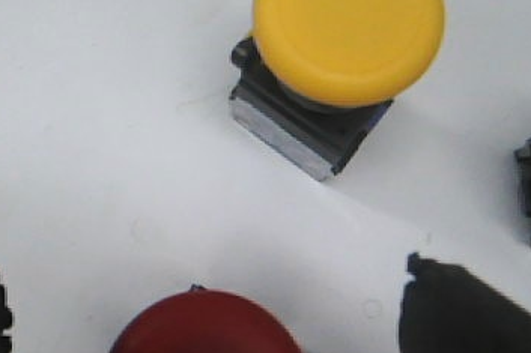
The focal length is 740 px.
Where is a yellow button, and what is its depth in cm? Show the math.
Location: (348, 3)
Opposite edges: (254, 17), (443, 17)
Size in the image = 443 - 254 = 189 px
Real size: about 3.7 cm
Depth = focal length * real size / size in the image = 740 * 3.7 / 189 = 14.5 cm
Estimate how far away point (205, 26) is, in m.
0.227
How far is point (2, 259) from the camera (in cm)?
21.0
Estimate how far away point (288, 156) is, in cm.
21.4
